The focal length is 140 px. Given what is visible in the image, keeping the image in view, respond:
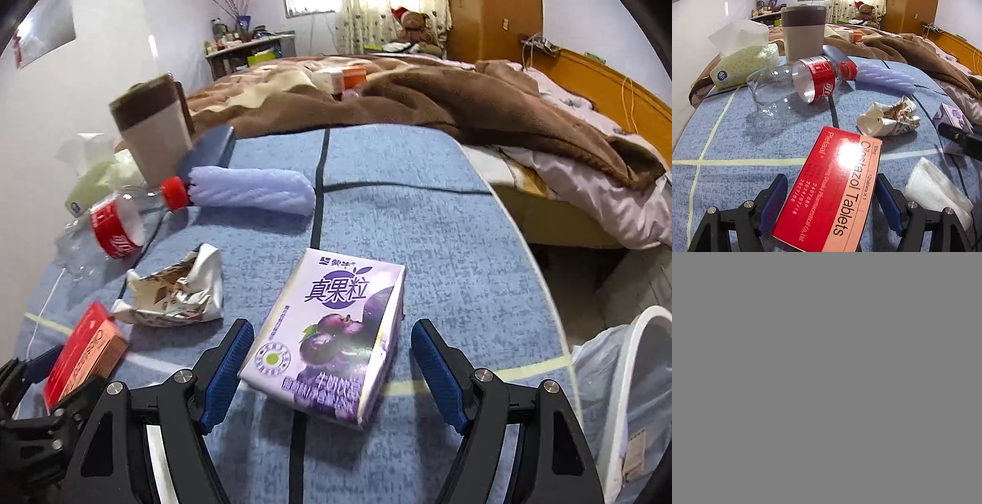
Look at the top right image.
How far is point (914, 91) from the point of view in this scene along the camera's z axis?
0.218m

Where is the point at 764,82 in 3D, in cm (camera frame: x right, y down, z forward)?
(-6.6, -4.7, 13.4)

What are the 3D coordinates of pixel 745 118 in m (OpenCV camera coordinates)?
(-0.108, -0.012, 0.164)

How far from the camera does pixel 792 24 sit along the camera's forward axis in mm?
193

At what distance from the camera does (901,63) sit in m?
0.351

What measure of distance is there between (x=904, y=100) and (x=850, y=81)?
4.14 inches

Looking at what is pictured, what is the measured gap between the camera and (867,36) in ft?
2.156

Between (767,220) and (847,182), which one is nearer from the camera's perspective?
(767,220)

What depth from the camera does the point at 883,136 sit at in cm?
15.4

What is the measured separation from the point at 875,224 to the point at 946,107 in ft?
0.616

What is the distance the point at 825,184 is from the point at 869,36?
2.727ft

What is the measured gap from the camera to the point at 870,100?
0.201 m

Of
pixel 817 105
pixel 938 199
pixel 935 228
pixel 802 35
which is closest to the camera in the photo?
pixel 935 228

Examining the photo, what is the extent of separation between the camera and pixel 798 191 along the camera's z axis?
3.65 inches

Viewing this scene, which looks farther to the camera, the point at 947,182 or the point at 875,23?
the point at 875,23

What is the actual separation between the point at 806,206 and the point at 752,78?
0.134m

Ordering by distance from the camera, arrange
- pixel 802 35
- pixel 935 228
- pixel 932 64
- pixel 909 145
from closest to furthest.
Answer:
pixel 935 228, pixel 909 145, pixel 802 35, pixel 932 64

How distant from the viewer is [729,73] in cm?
20.3

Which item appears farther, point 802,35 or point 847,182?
point 802,35

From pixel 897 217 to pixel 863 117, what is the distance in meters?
0.113

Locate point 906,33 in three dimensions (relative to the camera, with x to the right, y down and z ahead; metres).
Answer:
(1.074, -1.314, 1.397)

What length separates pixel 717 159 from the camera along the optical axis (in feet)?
0.393

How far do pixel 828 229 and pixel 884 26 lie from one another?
271.1cm
